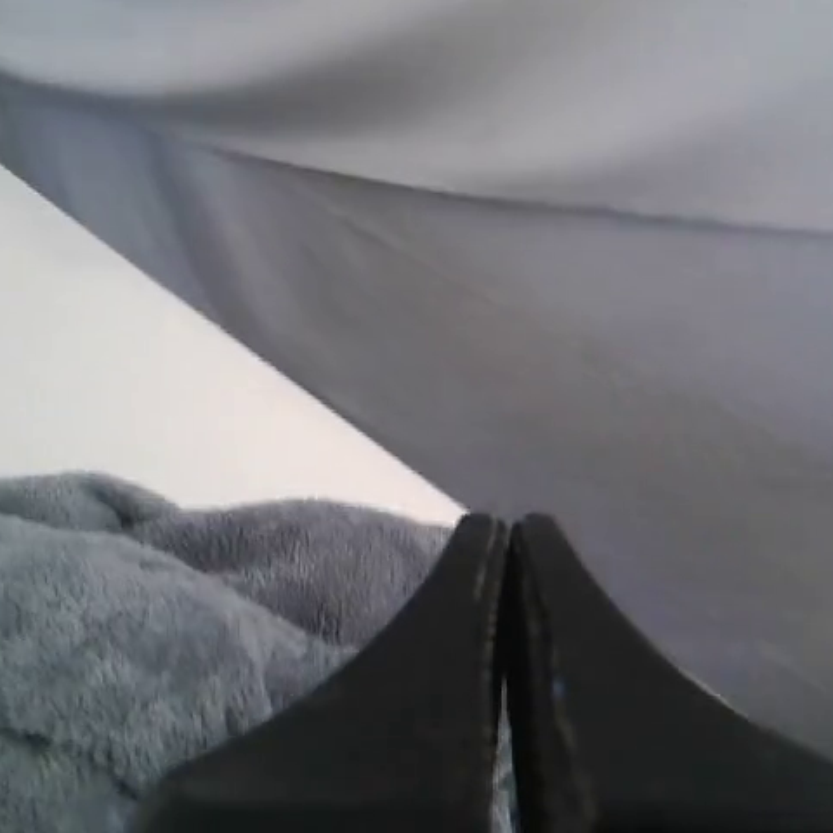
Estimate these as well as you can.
The towel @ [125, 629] on the left side of the tool? Answer yes or no.
yes
If we only count the gripper's forward direction, how far is the towel from the fingertips?
~10.0 cm
